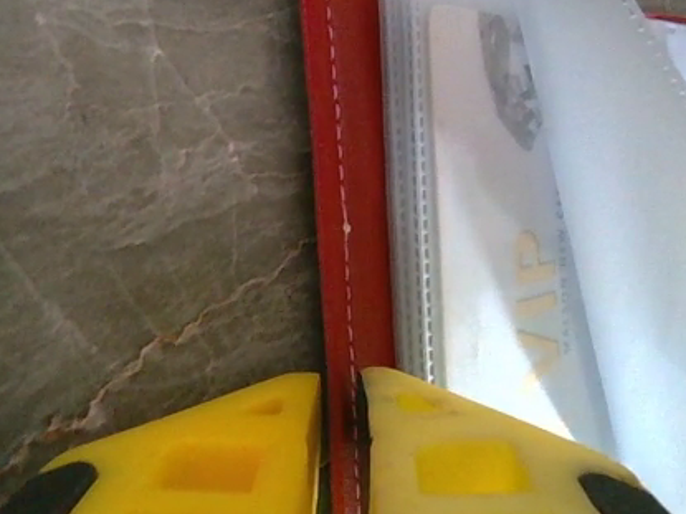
The separation between the fingertips and the pale rectangular credit card at <496, 265> measures 3.4 cm.
